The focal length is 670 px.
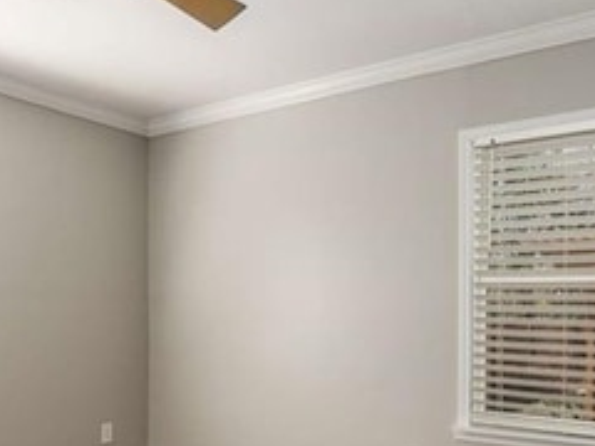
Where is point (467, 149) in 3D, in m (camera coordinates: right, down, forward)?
(0.82, -0.34, 3.39)

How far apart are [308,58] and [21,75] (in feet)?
5.21

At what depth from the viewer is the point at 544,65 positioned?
128 inches

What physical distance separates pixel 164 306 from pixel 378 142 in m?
1.84

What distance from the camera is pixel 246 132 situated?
4217 mm

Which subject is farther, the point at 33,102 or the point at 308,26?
the point at 33,102

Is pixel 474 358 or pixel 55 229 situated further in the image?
pixel 55 229

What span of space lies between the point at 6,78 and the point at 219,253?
158 centimetres

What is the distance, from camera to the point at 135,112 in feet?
14.7

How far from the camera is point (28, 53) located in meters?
3.44

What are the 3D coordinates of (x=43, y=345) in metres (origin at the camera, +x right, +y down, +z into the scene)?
(-1.51, 0.73, 3.83)

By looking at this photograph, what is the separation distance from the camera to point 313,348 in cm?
380

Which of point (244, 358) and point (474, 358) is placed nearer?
point (474, 358)

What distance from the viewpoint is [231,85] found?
3.97 metres

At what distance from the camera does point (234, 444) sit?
4033 millimetres

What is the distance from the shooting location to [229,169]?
168 inches

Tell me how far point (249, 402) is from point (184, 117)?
1897 mm

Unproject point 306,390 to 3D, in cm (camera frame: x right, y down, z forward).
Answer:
(5, 98, 379)

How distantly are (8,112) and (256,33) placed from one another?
1554 mm

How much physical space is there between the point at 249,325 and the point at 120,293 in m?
0.93

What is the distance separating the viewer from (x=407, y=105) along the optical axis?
11.9 ft
